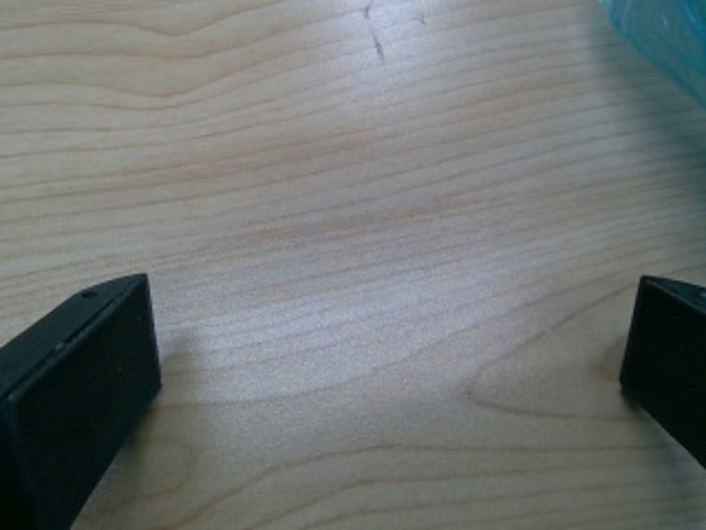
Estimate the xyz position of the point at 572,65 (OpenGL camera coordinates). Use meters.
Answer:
(0.079, 0.072, -0.173)

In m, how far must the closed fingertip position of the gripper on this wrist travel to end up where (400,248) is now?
0.036

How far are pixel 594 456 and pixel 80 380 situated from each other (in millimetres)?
127

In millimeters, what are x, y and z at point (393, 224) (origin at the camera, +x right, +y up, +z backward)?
(13, 13, -149)

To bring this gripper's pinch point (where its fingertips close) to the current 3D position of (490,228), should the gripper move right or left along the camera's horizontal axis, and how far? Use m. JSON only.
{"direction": "right", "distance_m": 0.035}

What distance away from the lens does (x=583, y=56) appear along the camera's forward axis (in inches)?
6.88

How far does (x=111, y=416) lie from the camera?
0.292ft

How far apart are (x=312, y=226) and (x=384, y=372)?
4.9 cm

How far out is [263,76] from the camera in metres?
0.165

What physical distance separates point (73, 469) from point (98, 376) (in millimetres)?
15

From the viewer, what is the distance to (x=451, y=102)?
16.5 centimetres

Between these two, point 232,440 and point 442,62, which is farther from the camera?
point 442,62

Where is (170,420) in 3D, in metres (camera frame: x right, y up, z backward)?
(-0.049, -0.042, -0.128)

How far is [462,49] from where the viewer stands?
0.173 metres

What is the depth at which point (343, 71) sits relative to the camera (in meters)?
0.167

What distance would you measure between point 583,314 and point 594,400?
2.5 centimetres

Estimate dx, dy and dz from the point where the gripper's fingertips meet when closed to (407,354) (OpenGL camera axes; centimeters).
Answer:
(0.7, -1.8, -2.3)

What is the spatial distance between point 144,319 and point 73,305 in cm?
1.8

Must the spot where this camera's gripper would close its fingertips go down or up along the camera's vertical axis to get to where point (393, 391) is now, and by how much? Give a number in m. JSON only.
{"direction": "down", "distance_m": 0.028}

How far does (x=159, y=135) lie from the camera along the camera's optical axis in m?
0.155

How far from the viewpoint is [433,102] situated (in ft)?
0.540

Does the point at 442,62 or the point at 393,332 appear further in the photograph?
the point at 442,62

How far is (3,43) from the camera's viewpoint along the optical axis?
16.8 cm

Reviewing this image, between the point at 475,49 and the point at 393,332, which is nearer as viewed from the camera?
the point at 393,332

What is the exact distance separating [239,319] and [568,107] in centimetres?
13.2
